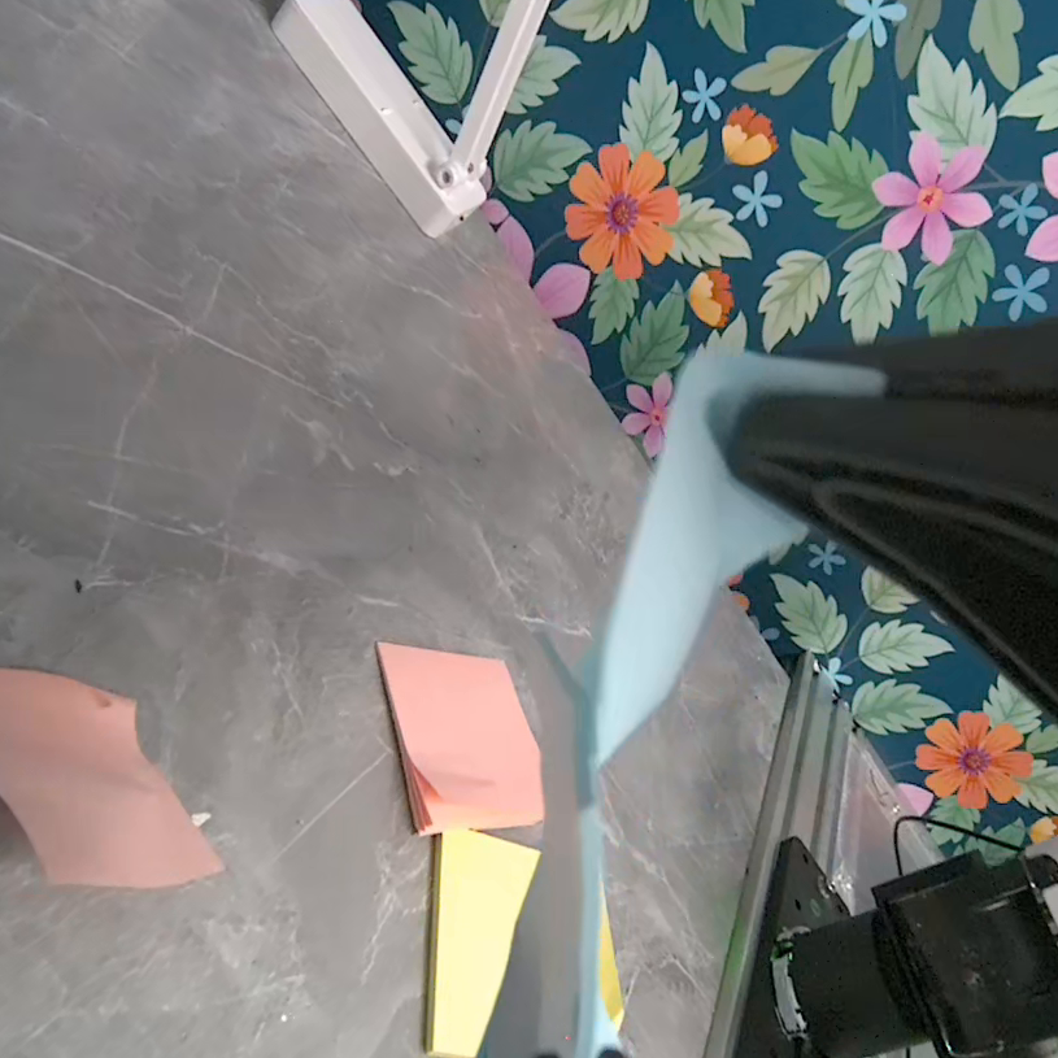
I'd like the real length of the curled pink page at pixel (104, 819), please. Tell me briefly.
Approximately 6.9 cm.
